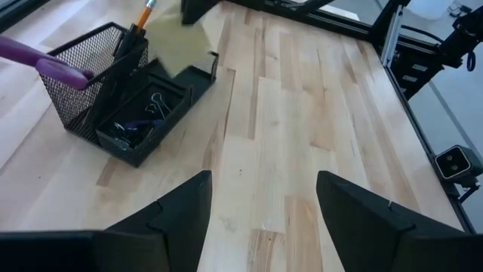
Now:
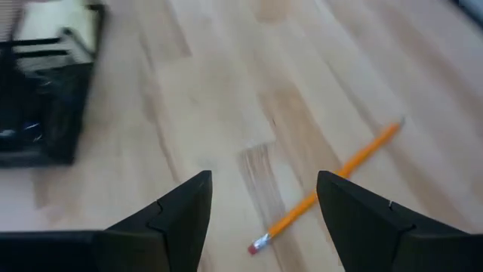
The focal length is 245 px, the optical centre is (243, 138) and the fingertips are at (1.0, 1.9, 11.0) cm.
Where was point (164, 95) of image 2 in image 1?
[222, 157]
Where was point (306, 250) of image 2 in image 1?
out of view
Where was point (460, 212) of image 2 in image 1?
out of view
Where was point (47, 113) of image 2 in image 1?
[148, 127]
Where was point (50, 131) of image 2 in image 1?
[142, 140]
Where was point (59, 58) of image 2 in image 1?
[174, 98]
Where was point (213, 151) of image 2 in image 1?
[237, 216]
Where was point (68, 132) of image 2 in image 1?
[149, 145]
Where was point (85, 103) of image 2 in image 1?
[168, 133]
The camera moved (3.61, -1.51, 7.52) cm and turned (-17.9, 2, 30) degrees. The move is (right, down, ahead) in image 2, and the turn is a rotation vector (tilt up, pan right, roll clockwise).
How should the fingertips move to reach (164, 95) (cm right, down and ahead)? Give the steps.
Same point in image 1: (222, 157)
Lens distortion: small
With the camera's turn undone = (222, 157) rotated by (17.9, -2, -30) degrees = (206, 93)
Disparity in x = 206 − 164 = 42 px
Pixels from centre = 206 − 243 = -37 px
Depth = (focal length × move right − pixels from centre × move ahead) / disparity = (245 × 3.61 − (-37) × 7.52) / 42 = (884.45 − (-278.24)) / 42 = 1162.69 / 42 = 27.7 cm
Right of the camera = (x − centre x) × depth / focal length = (164 − 243) × 27.7 / 245 = -8.9 cm
Down from the camera = (y − centre y) × depth / focal length = (95 − 138) × 27.7 / 245 = -4.9 cm
From the fingertips = (right, down, depth) − fingertips = (-8.9, -4.9, 27.7) − (1.0, 1.9, 11.0) = (-9.9, -6.8, 16.7) cm
Would closing now pinch that exact spot? no
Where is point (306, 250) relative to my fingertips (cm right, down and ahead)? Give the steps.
Same point in image 1: out of view, so can't triangulate
Depth ≈ 20.3 cm
Right of the camera = (x − centre x) × depth / focal length = (306 − 243) × 20.3 / 245 = 5.2 cm
Down from the camera = (y − centre y) × depth / focal length = (250 − 138) × 20.3 / 245 = 9.3 cm
From the fingertips = (right, down, depth) − fingertips = (5.2, 9.3, 20.3) − (1.0, 1.9, 11.0) = (4.2, 7.4, 9.3) cm
Would closing now pinch that exact spot? no
